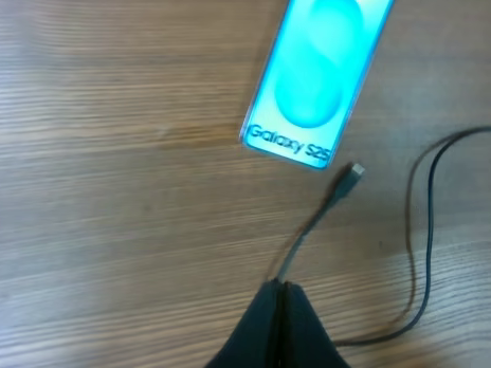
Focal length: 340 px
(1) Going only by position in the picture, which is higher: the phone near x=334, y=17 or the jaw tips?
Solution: The phone near x=334, y=17
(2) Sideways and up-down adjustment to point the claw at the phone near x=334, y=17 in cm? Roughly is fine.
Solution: Right: 3 cm, up: 7 cm
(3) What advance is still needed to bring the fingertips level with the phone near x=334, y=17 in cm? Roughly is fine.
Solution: About 18 cm
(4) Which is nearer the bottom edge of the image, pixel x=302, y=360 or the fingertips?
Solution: Pixel x=302, y=360
